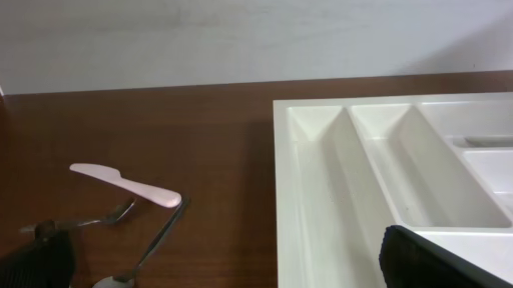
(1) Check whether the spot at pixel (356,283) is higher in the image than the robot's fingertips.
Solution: No.
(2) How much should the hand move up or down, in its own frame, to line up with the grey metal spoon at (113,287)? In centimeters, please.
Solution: The up/down move of the end effector in its own frame that lines it up with the grey metal spoon at (113,287) is 16.2 cm down.
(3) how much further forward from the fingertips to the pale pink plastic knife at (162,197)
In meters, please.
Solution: Something like 0.219 m.
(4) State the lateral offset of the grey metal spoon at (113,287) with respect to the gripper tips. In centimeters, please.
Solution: My estimate is 9.5 cm to the left.
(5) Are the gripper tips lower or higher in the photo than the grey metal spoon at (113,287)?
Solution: In the photo, the gripper tips appear higher than the grey metal spoon at (113,287).
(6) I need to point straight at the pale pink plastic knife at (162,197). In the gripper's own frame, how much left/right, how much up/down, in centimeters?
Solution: Shift 7.4 cm to the left and 15.4 cm down.
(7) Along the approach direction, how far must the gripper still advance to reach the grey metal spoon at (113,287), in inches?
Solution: 4.4 in forward.
